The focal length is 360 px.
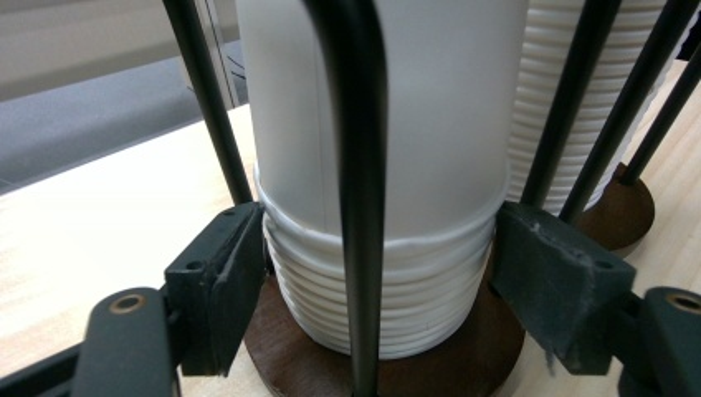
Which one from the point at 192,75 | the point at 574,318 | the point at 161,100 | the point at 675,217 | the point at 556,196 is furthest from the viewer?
the point at 161,100

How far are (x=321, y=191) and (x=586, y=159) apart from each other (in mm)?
117

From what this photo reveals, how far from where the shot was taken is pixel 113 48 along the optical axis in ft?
3.81

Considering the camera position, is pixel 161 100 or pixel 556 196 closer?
pixel 556 196

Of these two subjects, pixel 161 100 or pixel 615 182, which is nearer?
pixel 615 182

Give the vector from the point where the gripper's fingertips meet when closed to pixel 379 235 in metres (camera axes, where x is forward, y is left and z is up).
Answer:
(-0.069, 0.006, 0.003)

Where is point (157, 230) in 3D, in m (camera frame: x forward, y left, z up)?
(0.179, 0.097, -0.016)

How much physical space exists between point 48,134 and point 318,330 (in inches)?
74.92

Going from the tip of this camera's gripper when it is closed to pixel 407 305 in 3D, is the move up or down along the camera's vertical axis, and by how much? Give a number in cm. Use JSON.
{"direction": "down", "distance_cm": 2.0}

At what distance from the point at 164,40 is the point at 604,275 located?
148.4 centimetres

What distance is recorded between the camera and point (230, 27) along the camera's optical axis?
1.36 m

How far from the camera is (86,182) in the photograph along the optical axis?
212 millimetres

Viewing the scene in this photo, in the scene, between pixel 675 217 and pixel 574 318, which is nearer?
pixel 574 318

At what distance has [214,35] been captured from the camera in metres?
1.33

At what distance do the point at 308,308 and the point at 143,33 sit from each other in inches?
55.95

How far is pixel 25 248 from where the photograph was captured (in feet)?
0.56

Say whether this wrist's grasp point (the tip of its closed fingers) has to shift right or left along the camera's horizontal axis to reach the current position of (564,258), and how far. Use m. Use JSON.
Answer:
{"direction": "right", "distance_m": 0.032}

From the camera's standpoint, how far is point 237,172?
0.10 meters

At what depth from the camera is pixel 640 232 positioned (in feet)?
0.51

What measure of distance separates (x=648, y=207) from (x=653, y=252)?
21 mm

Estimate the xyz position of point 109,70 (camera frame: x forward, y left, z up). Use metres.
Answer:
(1.189, 0.804, 0.429)

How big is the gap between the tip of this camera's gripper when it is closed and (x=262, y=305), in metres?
0.06

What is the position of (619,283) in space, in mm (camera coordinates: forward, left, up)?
(63, -47, -15)

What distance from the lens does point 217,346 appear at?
0.07 m

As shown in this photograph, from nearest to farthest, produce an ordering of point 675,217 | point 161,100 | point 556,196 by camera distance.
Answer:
point 556,196, point 675,217, point 161,100

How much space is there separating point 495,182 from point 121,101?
205.8 centimetres

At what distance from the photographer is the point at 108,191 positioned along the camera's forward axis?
0.675 feet
